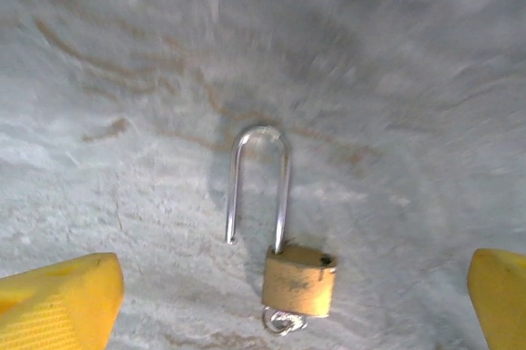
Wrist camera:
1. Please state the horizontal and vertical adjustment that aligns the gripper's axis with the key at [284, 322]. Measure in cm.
left: 0.5, then down: 8.3
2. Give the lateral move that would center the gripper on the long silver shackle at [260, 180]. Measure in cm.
left: 1.4
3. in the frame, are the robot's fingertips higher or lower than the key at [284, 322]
higher
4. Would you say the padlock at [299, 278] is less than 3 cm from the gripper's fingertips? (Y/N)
N
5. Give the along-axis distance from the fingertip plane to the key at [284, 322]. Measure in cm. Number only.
4.6
